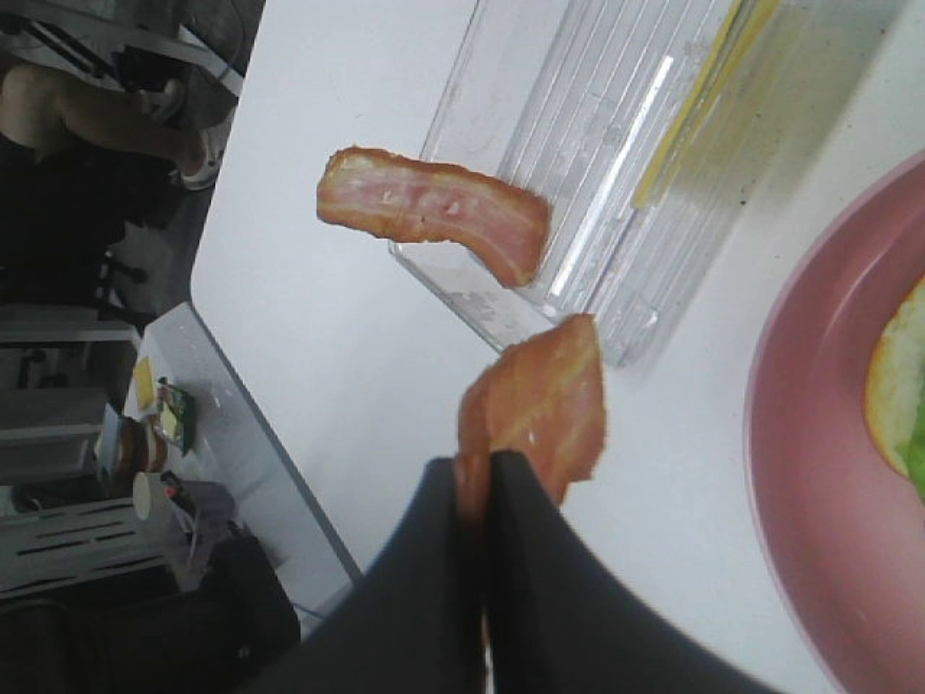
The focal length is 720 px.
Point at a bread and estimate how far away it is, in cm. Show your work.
Pixel: (898, 365)
Edges: (883, 454), (910, 290)
Apparent span = √((910 - 883)² + (454 - 290)²) = 166 px
Physical span ≈ 5.1 cm
Depth = focal length · physical span / apparent span = 720 · 5.1 / 166 = 22.1 cm
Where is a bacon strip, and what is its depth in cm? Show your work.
Pixel: (383, 194)
Edges: (325, 169), (543, 247)
Apparent span = √((543 - 325)² + (247 - 169)²) = 232 px
Physical span ≈ 11.2 cm
Depth = focal length · physical span / apparent span = 720 · 11.2 / 232 = 34.8 cm
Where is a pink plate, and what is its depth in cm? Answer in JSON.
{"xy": [840, 519], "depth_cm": 24.7}
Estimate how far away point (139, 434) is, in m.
1.230
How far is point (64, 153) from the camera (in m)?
1.722
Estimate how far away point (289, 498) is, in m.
1.010
